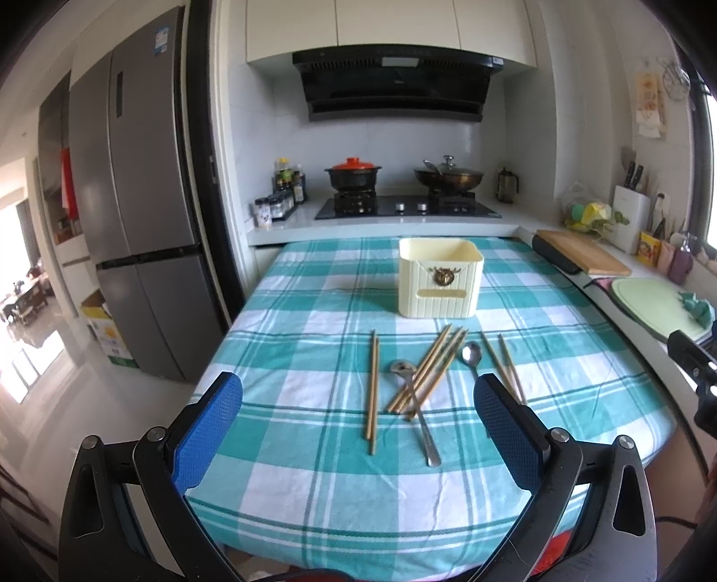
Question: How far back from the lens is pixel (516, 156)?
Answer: roughly 112.5 centimetres

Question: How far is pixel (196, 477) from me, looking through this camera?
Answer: roughly 6.5 centimetres

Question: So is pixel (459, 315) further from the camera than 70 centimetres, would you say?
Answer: no

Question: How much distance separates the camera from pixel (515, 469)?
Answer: roughly 6.7 centimetres

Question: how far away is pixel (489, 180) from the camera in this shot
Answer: roughly 132.8 centimetres

